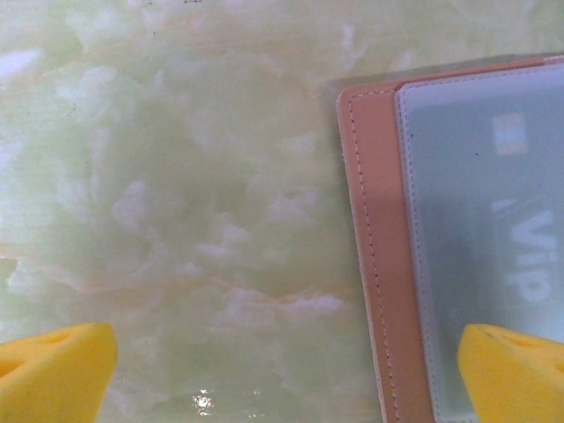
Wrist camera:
The point at (146, 340) lies at roughly 4.2 in from the camera.
Between the point at (480, 47) and the point at (434, 233), the distance is 2.3 in.
Measured point to point, the point at (523, 162) and the point at (160, 95) are 4.2 in apart.
The camera is separated from the point at (349, 71) by 4.1 in.
Looking through the camera, the point at (480, 47) is about 4.1 in away.
